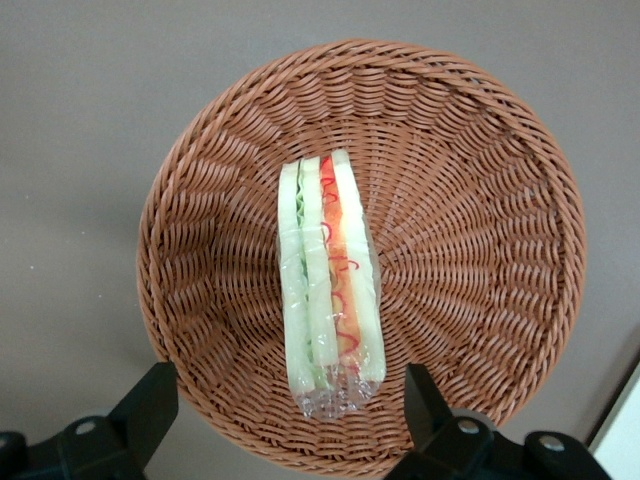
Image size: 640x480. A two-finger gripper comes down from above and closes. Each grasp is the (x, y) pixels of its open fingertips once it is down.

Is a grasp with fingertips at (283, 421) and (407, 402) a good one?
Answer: No

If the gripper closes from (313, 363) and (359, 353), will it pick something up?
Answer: No

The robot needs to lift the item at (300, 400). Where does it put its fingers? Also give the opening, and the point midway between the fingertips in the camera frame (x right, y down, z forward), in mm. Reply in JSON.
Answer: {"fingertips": [[263, 302], [394, 295]], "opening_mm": 70, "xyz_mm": [4, 29, 209]}

